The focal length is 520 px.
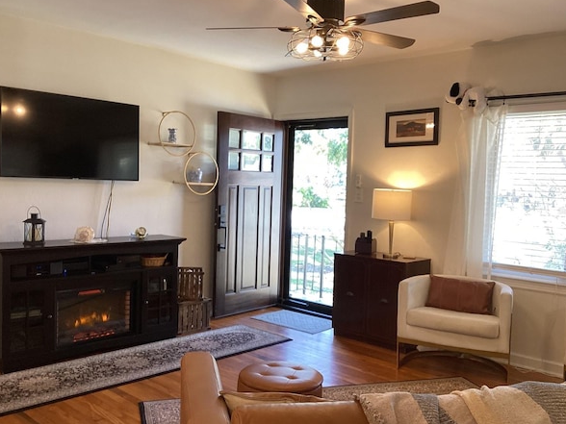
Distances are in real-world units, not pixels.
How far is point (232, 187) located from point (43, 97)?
6.67ft

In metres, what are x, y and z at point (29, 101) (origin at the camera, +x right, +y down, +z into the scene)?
(-1.91, -0.83, 3.97)

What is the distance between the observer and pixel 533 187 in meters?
4.14

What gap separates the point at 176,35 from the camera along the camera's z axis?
4374 mm

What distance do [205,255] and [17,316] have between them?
2094 millimetres

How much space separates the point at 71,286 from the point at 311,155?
3.02 m

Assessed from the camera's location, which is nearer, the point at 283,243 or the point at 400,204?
the point at 400,204

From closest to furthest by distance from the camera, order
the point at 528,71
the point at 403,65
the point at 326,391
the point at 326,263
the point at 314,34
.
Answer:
1. the point at 314,34
2. the point at 326,391
3. the point at 528,71
4. the point at 403,65
5. the point at 326,263

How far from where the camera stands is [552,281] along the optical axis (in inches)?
159

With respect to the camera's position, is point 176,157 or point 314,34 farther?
point 176,157

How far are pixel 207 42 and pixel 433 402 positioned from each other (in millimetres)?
3884

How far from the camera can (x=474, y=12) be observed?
3.53m

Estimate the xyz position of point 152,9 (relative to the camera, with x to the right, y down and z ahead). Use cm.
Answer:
(-92, -144, 371)

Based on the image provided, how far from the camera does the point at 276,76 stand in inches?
236

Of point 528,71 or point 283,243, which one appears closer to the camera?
point 528,71

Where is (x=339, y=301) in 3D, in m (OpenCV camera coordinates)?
(0.53, 0.84, 4.92)

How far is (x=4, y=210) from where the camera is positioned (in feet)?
13.0

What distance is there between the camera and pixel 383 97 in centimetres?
507

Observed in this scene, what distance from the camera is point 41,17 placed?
4.01m

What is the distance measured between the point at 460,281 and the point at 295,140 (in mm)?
2676

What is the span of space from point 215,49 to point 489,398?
4094mm

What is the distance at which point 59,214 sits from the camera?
4.29 m

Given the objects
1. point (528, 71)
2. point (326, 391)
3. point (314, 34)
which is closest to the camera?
point (314, 34)
